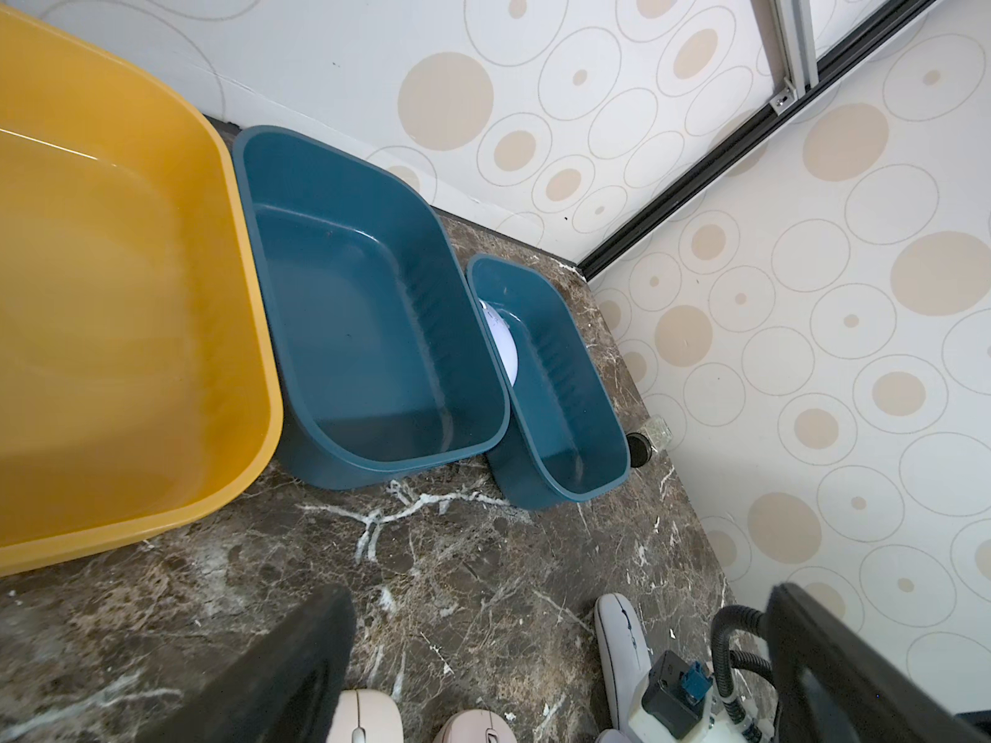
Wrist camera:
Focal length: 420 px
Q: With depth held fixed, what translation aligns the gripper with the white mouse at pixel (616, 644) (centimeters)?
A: right: 5.4 and down: 27.9
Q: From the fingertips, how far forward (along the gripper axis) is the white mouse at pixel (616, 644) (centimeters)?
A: 16.3
